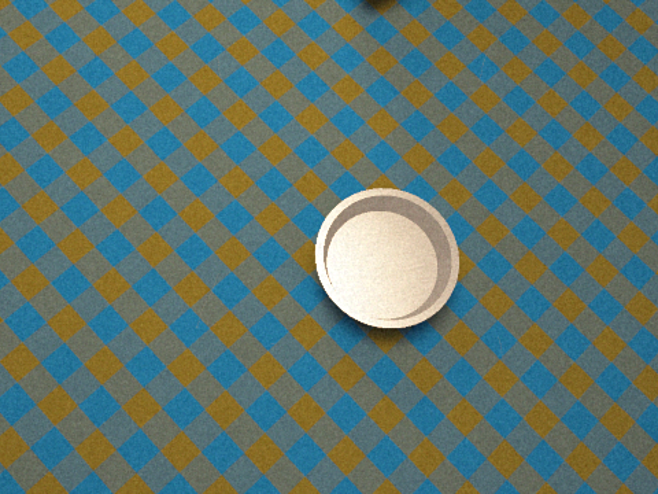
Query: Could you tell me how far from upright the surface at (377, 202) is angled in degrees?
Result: 16
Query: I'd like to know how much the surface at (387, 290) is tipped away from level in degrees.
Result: 0
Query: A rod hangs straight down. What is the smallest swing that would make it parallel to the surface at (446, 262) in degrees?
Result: 17
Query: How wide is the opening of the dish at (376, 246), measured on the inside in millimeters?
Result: 70
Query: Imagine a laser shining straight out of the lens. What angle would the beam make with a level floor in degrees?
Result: 71
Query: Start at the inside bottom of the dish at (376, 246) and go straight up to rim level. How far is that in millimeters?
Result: 15
